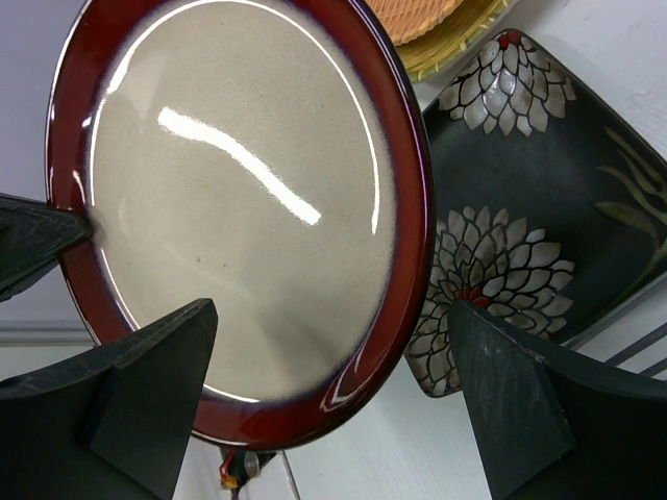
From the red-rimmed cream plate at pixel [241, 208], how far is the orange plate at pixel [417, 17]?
Approximately 249 millimetres.
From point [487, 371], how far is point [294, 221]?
Approximately 84 millimetres.
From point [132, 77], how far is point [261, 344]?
Approximately 136 millimetres.
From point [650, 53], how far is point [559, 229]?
Approximately 109 millimetres.
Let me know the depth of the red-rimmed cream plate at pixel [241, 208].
Approximately 171 millimetres.
